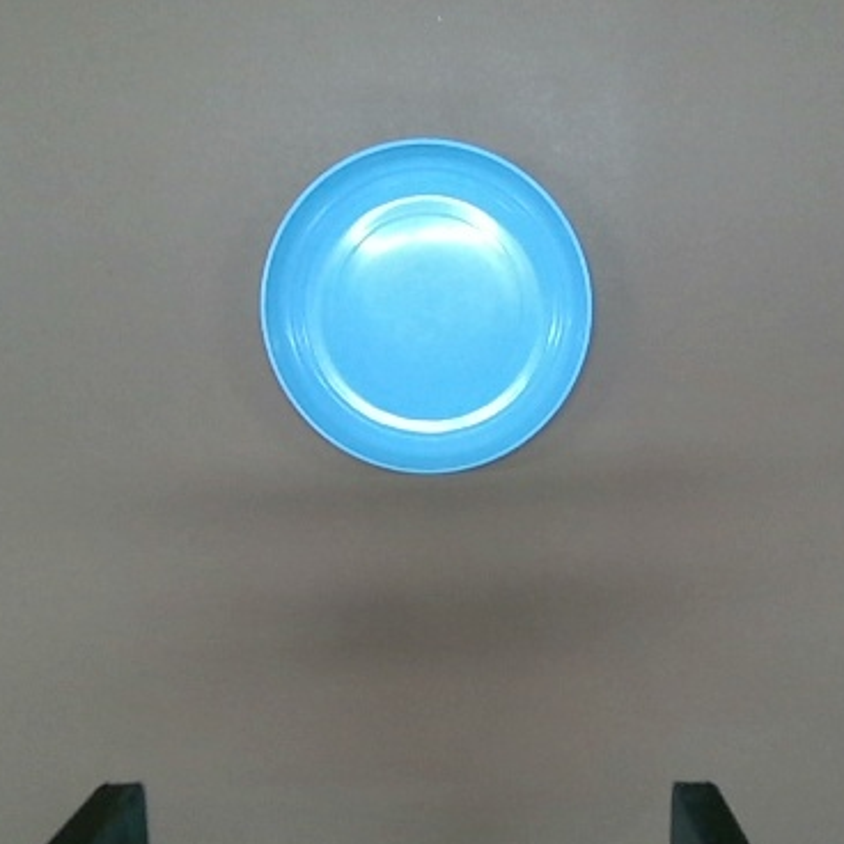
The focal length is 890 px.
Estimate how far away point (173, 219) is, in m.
0.541
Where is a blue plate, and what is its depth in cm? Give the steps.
Location: (427, 297)
Endpoints: (426, 141), (426, 471)
Size in pixels = 471 - 141 = 330 px
Real size ≈ 19.6 cm
Depth = focal length * real size / size in pixels = 890 * 19.6 / 330 = 52.9 cm
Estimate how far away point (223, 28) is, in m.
0.519
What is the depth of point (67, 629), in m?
0.591
